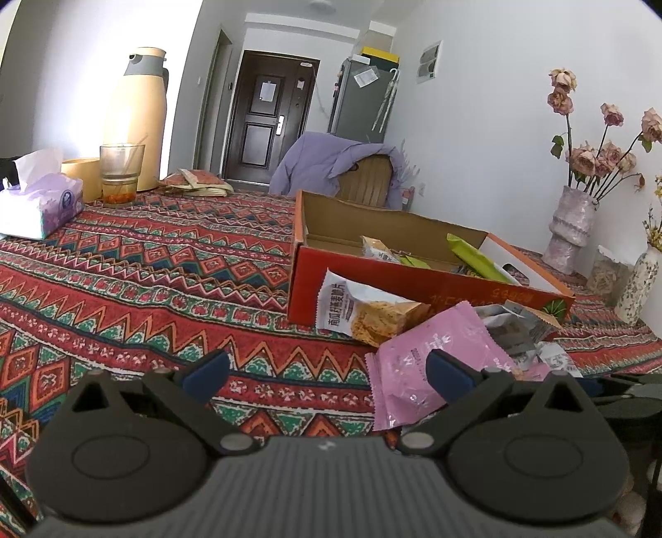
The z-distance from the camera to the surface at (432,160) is one hundred eighty-seven centimetres.
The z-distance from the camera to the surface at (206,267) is thirty-one centimetres.
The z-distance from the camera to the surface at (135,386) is eight centimetres.
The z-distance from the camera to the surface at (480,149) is one hundred thirty-six centimetres.
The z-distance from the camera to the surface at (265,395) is eighteen centimetres.
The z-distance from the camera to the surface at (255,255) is thirty-seven centimetres.
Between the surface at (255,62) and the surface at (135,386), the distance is five hundred six centimetres.
